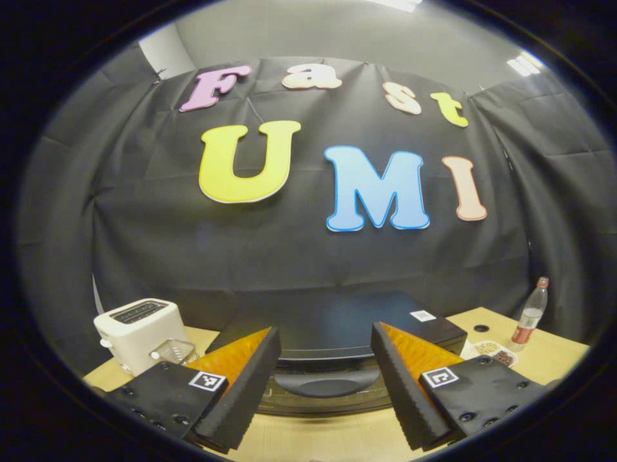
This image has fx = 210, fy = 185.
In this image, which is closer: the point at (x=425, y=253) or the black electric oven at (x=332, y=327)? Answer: The black electric oven at (x=332, y=327)
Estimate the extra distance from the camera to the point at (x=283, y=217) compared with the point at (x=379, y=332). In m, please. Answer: 0.472 m
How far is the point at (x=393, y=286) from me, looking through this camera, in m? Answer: 0.599 m
